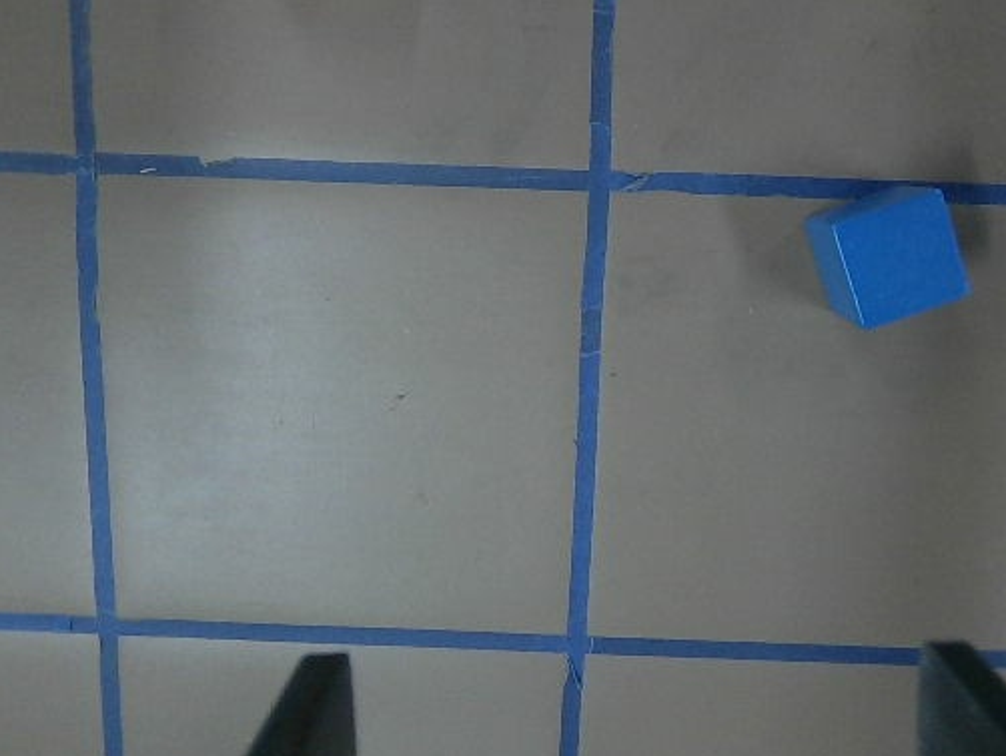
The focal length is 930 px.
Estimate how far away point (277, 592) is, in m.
0.480
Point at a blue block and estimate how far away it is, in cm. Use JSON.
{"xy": [888, 261], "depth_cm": 39.8}
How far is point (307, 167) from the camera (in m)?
0.442
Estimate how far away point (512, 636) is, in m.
0.483
